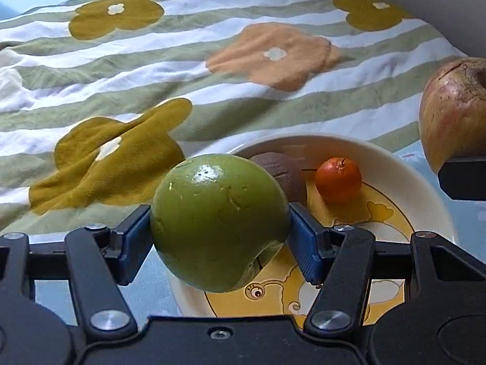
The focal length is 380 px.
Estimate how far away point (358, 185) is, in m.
0.27
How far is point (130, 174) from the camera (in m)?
0.54
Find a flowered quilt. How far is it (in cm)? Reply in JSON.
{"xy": [43, 122], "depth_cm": 67.4}
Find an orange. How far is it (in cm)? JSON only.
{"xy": [339, 181], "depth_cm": 26.7}
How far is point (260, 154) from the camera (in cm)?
27.9
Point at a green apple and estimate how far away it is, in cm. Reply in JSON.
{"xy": [219, 210], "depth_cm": 11.6}
